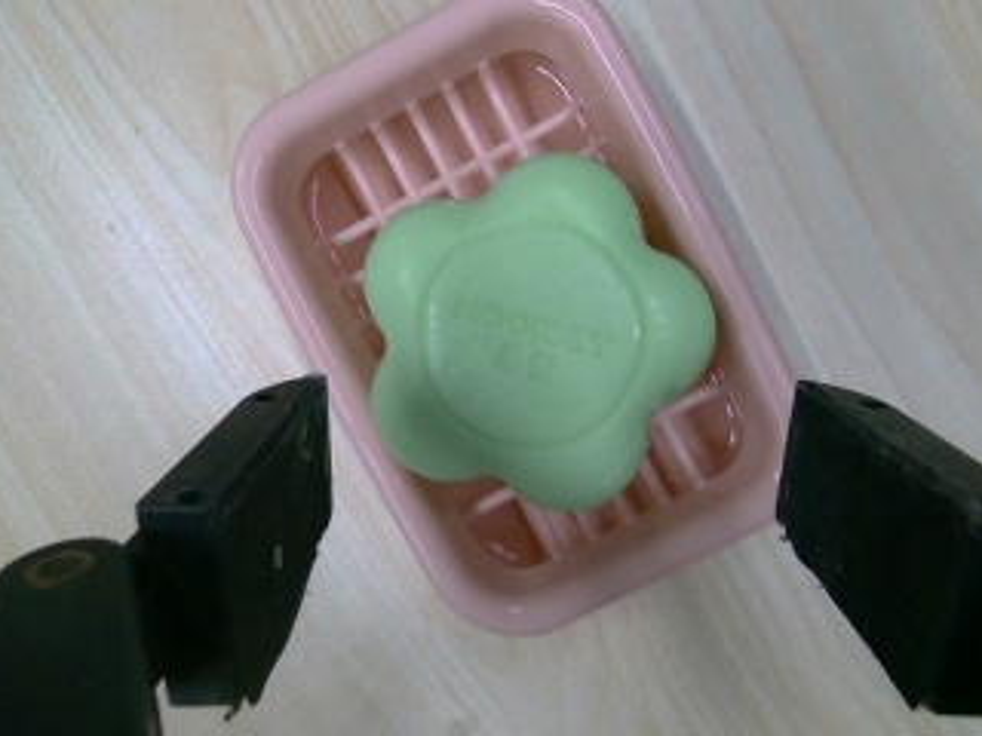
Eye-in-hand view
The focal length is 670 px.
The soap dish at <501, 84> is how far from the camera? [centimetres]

roughly 15.4 centimetres

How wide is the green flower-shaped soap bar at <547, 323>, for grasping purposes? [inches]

roughly 2.3 inches

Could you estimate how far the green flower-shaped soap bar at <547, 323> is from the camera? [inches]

roughly 4.5 inches

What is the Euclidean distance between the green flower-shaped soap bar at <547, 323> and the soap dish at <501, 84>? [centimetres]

roughly 7.1 centimetres

